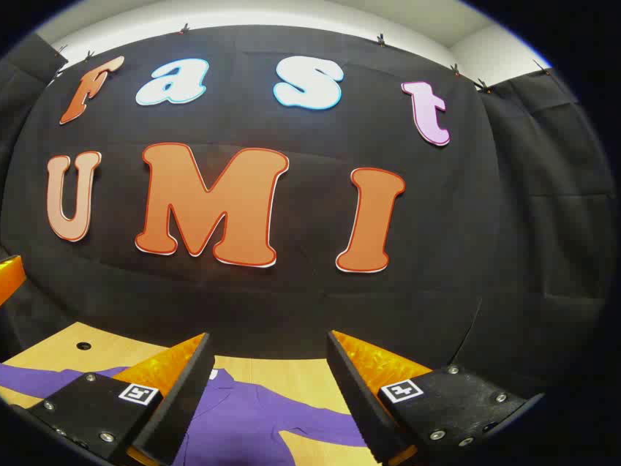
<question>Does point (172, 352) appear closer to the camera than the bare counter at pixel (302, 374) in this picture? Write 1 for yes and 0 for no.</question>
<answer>1</answer>
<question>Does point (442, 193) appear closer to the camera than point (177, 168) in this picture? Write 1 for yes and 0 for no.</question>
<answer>0</answer>
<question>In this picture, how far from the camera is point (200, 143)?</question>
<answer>19.2 inches</answer>
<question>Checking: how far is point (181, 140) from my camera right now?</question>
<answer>18.7 inches</answer>
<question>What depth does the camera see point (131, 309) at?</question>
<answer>21.4 inches</answer>
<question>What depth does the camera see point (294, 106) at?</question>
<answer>20.9 inches</answer>
